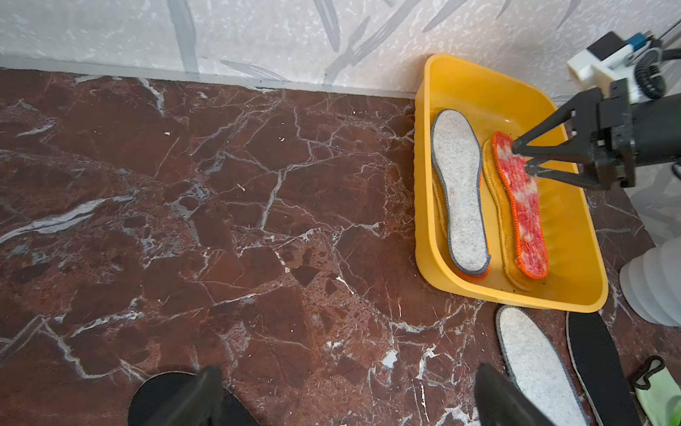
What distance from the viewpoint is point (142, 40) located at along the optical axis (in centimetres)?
38.7

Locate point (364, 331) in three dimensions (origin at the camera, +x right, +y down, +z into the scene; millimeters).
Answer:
(28, 126, 325)

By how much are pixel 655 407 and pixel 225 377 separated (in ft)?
1.797

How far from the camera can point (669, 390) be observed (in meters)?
0.380

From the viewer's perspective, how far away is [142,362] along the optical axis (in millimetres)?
269

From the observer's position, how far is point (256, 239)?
1.111 ft

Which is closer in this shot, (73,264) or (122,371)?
(122,371)

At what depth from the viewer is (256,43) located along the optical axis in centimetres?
41.5

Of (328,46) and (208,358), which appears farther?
(328,46)

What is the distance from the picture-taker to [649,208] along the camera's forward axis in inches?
21.69

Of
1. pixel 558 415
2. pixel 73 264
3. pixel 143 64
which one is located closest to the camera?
pixel 73 264

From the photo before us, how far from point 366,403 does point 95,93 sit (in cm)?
46.1

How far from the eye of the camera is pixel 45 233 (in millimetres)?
293

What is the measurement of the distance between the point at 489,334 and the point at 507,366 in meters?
0.037

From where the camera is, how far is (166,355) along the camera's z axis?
0.902 feet

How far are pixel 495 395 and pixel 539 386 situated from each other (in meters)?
0.362

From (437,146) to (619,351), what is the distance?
1.249ft

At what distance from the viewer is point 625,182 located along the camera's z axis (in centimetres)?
29.6

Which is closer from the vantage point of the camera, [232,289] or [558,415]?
[232,289]

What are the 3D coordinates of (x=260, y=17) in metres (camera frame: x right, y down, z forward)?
(-0.104, -0.240, 0.386)

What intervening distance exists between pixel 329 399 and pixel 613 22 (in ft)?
2.318

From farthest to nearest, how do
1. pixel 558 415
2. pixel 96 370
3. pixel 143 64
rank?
pixel 143 64 → pixel 558 415 → pixel 96 370

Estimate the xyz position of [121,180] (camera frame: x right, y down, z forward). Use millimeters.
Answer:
(-243, -34, 330)
